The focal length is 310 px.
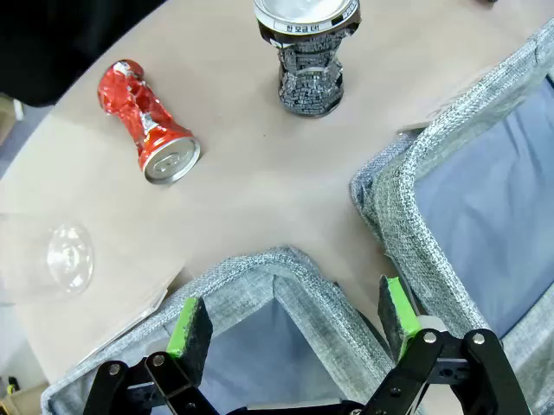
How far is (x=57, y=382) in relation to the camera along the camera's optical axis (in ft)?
0.599

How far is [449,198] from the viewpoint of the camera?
0.224m

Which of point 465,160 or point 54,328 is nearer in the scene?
point 465,160

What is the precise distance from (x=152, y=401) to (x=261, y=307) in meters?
0.154

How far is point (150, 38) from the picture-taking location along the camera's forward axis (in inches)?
11.56

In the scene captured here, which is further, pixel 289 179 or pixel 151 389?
pixel 289 179

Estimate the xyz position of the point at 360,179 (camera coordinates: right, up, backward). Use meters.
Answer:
(0.065, 0.026, -0.240)

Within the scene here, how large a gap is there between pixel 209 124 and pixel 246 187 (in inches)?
2.70

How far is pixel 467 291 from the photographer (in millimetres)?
216

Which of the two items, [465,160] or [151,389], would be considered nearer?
[151,389]

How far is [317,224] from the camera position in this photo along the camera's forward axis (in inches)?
9.69

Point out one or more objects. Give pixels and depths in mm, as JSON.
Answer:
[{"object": "red crushed can", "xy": [148, 130], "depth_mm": 223}, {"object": "dark can", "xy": [309, 52], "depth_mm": 165}]

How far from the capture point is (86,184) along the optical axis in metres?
0.289

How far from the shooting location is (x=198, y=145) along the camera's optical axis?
26.0cm

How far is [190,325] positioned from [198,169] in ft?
0.576

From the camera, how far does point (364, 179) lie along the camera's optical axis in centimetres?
23.9

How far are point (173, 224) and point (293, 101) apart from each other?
146 mm

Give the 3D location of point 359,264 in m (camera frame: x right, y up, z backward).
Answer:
(0.064, -0.041, -0.238)
